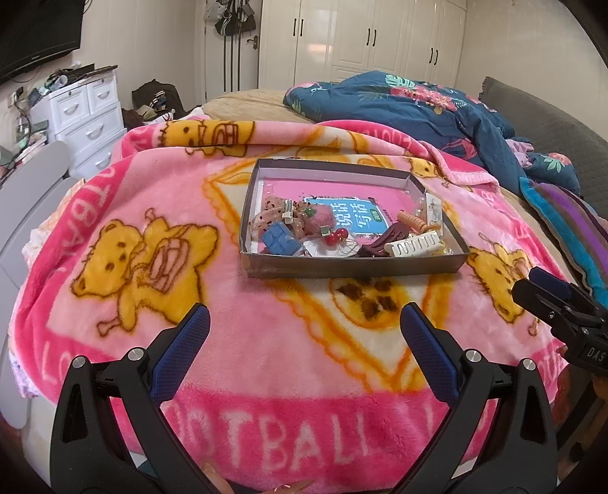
> So how far away from us is point x=148, y=342 in this picture, in inches?
Around 6.7 inches.
> If you measured from the camera, how much farther would the blue block-shaped clip at x=280, y=240 be than the pink fleece blanket at x=266, y=342, in inches?
The blue block-shaped clip at x=280, y=240 is 2.5 inches farther back.
> Which one is farther, camera-wise: point x=493, y=192 or the fuzzy pink ornament at x=318, y=219?
Point x=493, y=192, by depth.
